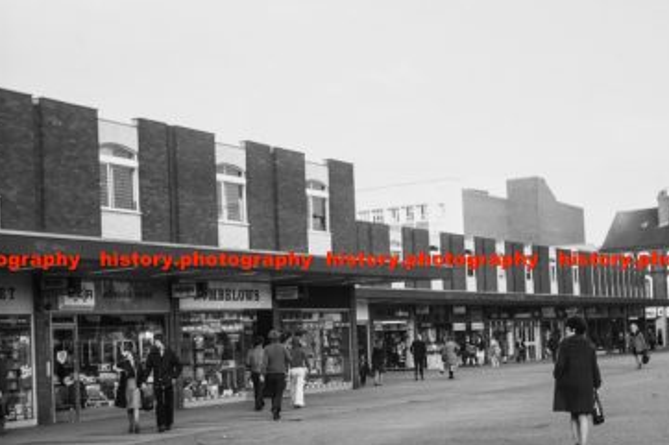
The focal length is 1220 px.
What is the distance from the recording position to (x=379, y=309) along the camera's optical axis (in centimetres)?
5237

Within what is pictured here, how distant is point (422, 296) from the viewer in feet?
169

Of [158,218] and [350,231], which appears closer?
[158,218]

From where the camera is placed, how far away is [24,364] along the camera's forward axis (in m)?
26.3

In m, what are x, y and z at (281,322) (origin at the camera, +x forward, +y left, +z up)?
(36.16, 1.57, -2.98)

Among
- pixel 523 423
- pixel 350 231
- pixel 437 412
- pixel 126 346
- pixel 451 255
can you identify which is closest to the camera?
pixel 523 423

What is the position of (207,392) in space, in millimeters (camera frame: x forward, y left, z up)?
(32584, 3409, -4578)

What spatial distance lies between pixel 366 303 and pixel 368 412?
70.7 ft

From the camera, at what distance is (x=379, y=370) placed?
42132 millimetres

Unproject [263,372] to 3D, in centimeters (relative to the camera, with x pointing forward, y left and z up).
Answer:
(2764, 162, -342)

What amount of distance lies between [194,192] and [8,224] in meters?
7.27

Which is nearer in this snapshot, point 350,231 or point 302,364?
point 302,364

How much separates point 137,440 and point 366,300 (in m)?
25.8

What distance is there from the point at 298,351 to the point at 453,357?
1639cm

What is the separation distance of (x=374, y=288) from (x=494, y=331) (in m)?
17.3

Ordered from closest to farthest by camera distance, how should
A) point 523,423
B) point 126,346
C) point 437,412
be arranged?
point 523,423 < point 437,412 < point 126,346

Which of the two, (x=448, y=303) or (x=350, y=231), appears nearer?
(x=350, y=231)

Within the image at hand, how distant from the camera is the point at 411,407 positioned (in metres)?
27.4

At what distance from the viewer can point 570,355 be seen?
47.5ft

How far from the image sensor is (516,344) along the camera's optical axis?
65.7 meters

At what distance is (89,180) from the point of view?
28789 millimetres

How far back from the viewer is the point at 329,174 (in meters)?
39.7

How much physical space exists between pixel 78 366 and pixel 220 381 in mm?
6292
